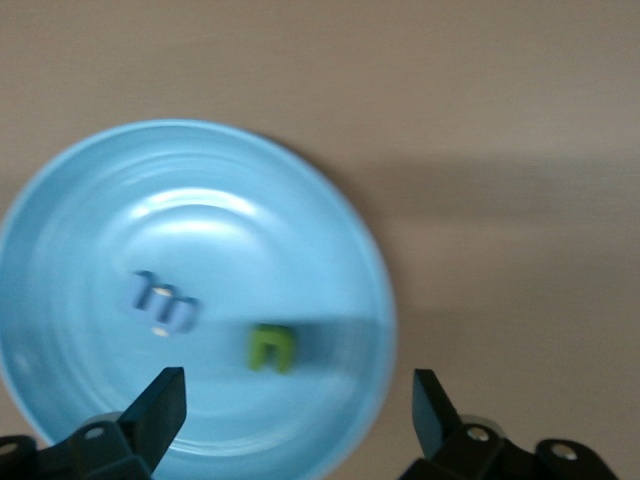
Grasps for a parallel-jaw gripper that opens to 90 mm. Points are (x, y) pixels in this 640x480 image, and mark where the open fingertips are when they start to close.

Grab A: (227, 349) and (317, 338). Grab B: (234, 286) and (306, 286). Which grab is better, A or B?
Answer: A

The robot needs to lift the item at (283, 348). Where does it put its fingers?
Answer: [[231, 343], [315, 350]]

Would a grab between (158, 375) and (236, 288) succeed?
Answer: No

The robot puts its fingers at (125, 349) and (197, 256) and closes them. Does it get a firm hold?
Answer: Yes

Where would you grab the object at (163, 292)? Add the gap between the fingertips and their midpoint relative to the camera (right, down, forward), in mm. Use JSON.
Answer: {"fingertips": [[141, 338], [178, 270]], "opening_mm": 45, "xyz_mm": [-87, 33, 206]}

